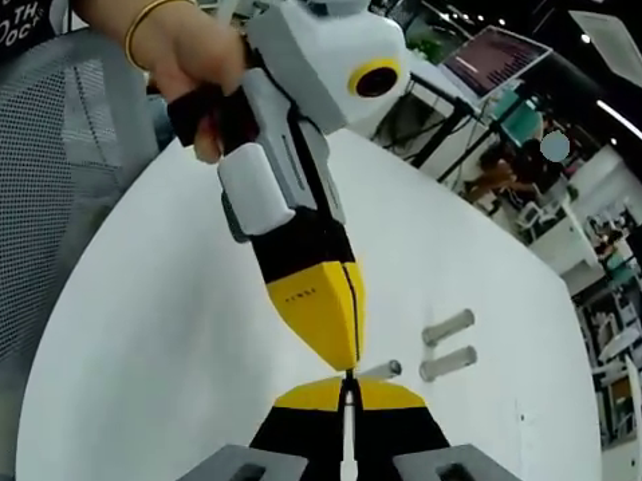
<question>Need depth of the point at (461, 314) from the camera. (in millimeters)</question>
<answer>269 mm, roughly.</answer>
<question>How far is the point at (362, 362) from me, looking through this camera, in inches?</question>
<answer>9.9 in or so.</answer>
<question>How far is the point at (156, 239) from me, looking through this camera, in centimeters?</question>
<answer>22.9 cm from the camera.</answer>
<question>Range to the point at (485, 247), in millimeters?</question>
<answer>The camera is 523 mm from the point at (485, 247).</answer>
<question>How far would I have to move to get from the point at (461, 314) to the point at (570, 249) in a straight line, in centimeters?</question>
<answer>approx 347.6 cm</answer>
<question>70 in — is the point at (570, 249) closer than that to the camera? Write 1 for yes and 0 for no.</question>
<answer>0</answer>
